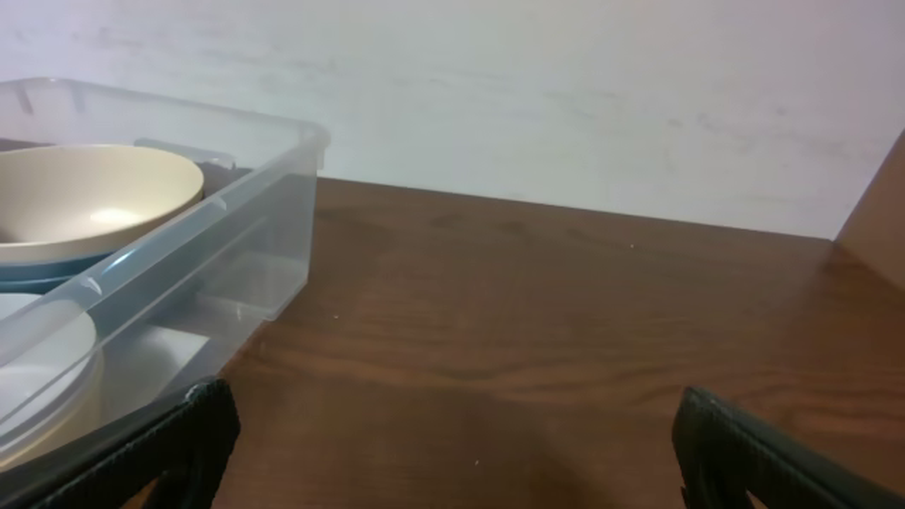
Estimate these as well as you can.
**Question:** Let me know the depth of the cream bowl located at x=85, y=200. [inches] Leave out the unit.
**Answer:** 14.9

**Question:** is the cream bowl located at x=85, y=200 left of the jaws
Yes or no?
**Answer:** Yes

